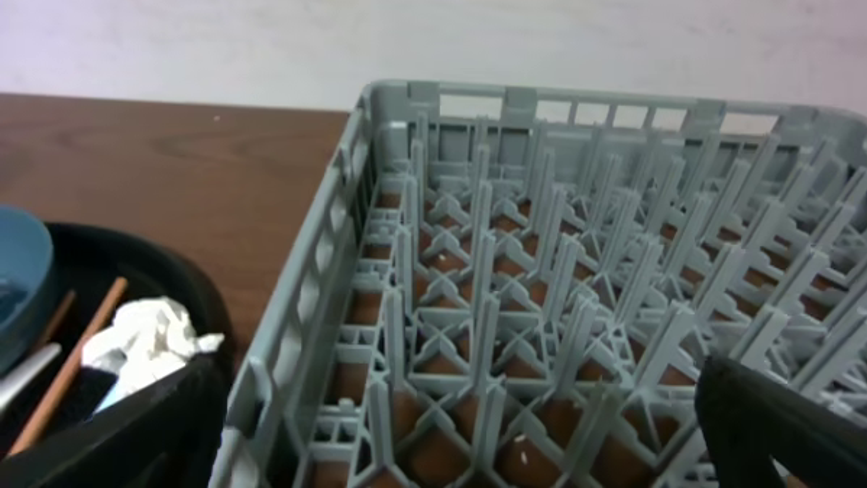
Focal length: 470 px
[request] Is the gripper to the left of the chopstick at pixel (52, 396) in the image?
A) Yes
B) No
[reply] B)
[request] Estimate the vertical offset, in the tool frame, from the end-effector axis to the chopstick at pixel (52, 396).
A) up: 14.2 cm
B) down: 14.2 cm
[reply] B)
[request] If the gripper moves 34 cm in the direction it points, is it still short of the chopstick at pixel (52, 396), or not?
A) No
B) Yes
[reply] A)
